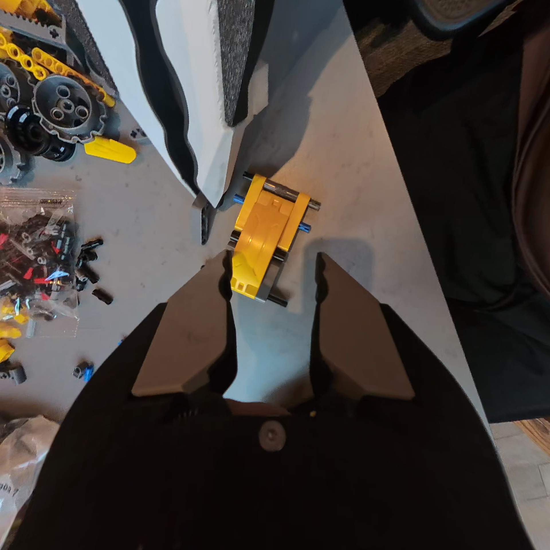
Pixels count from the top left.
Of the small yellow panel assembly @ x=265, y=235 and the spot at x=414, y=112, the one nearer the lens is the small yellow panel assembly @ x=265, y=235.
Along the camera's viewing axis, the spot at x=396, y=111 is 22 centimetres out.
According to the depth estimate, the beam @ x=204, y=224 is 16 centimetres from the camera.
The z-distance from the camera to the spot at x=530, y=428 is 78 centimetres.
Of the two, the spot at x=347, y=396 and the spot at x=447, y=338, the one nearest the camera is the spot at x=347, y=396.
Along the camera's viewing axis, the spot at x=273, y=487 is 4 centimetres out.
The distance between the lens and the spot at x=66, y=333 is 21 centimetres.
